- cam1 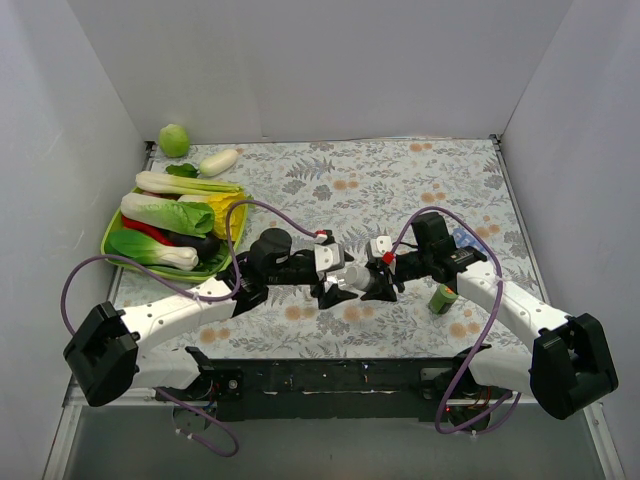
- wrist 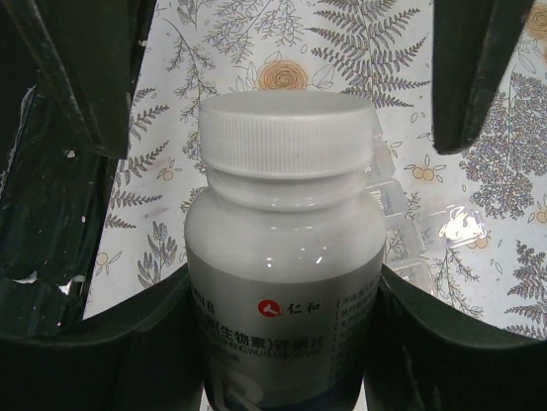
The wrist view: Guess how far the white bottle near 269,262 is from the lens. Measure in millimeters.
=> 78
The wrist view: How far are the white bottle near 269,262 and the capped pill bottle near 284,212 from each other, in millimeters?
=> 11
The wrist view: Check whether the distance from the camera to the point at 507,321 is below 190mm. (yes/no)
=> no
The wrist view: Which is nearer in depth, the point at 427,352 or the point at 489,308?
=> point at 427,352
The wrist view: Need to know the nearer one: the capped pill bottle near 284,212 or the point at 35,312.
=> capped pill bottle near 284,212
